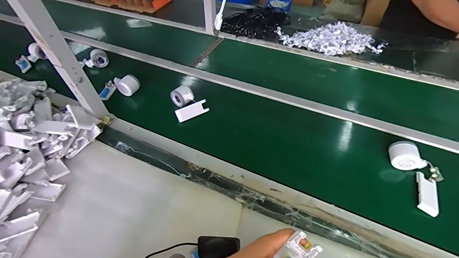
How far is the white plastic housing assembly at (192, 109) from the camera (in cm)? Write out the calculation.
Edge pixels: (181, 85), (195, 117)
Real size ≈ 11.1 cm
Size in pixels = √((195 − 181)² + (117 − 85)²) = 35 px
Focal length ≈ 210 px
Distance = focal length × real size ÷ size in pixels = 210 × 11.1 ÷ 35 = 66.6 cm
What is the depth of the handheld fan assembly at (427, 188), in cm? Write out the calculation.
Edge pixels: (395, 142), (438, 214)
Real size ≈ 20.4 cm
Size in pixels = √((438 − 395)² + (214 − 142)²) = 84 px
Distance = focal length × real size ÷ size in pixels = 210 × 20.4 ÷ 84 = 51.0 cm
